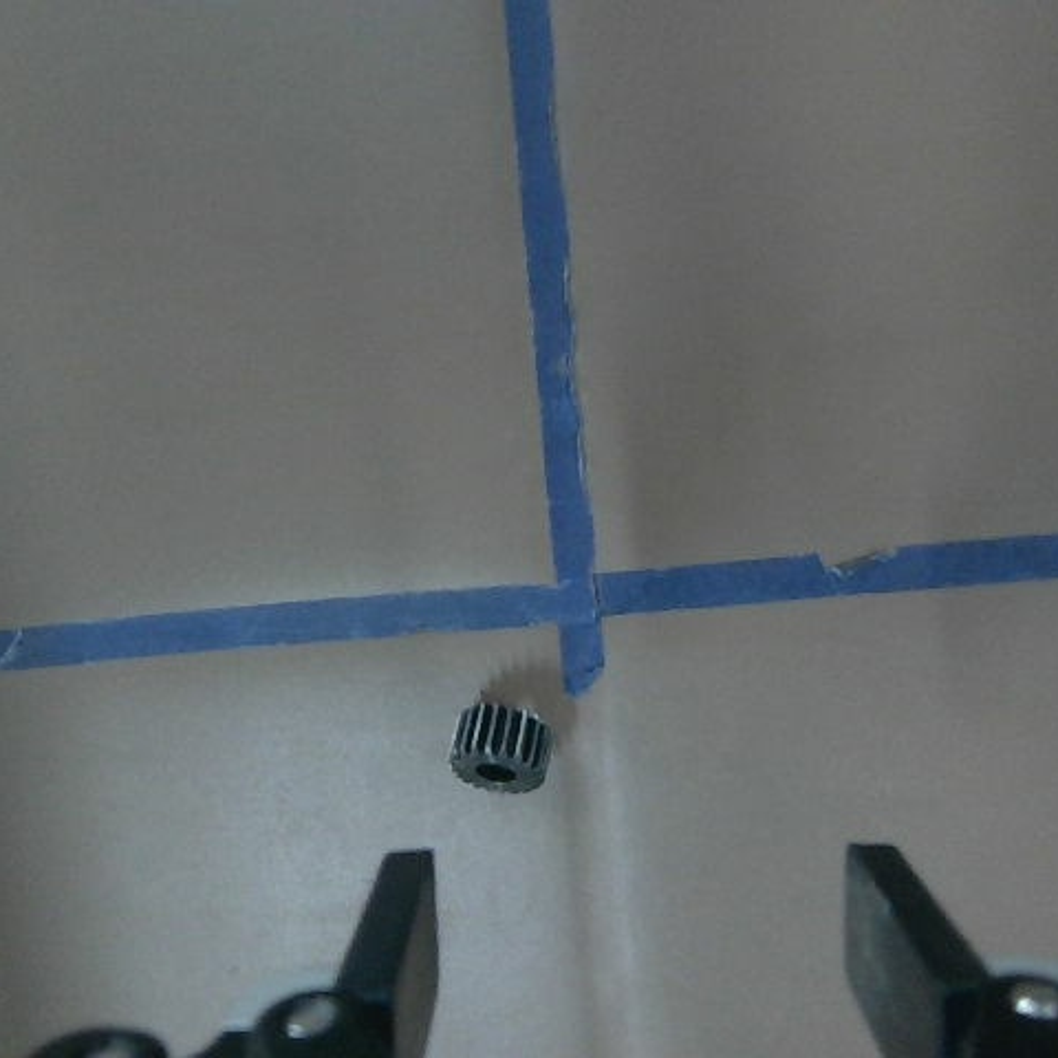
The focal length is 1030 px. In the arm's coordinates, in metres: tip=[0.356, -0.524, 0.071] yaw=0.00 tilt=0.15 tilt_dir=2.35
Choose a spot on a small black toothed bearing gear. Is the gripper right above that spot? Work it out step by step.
Small black toothed bearing gear: pixel (501, 748)
Going straight down, the gripper lands at: (649, 778)
Gap right in the image ≈ -0.032 m
Gap up in the image ≈ 0.010 m
Image right, in the arm's axes = (cos(yaw), sin(yaw)) = (cos(0.00), sin(0.00)) = (1.000, 0.000)
Image up, in the arm's axes = (-sin(yaw), cos(yaw)) = (0.000, 1.000)
Move = gap right × image right + gap up × image up = -0.032 × (1.000, 0.000) + 0.010 × (0.000, 1.000) = (-0.032, 0.010) m
Target = tip + move = (0.356, -0.524) + (-0.032, 0.010) = (0.324, -0.514) m
Length of the move = √((-0.032)² + 0.010²) = 0.034 m
Lined up (within 0.02 m)? 0.034 ≥ 0.02, so no
